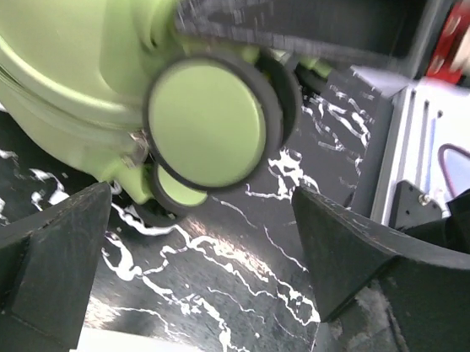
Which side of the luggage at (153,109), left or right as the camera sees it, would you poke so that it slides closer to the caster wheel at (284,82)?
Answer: left
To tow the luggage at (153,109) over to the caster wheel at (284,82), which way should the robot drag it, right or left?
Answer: right
